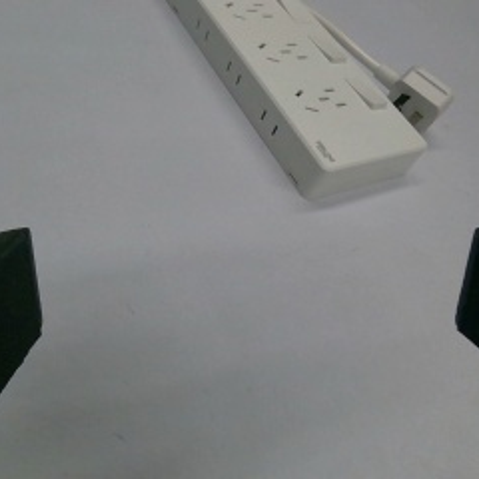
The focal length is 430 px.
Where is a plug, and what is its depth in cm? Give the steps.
Location: (420, 94)
Edges: (401, 77), (437, 114)
Size in pixels = √((437 − 401)² + (114 − 77)²) = 52 px
Actual size ≈ 3.4 cm
Depth = focal length × actual size / size in pixels = 430 × 3.4 / 52 = 28.1 cm
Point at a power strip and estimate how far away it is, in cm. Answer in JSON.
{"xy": [344, 144], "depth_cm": 23.4}
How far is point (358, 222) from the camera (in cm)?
23.8
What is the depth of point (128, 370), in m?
0.162
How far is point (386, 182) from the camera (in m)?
0.262
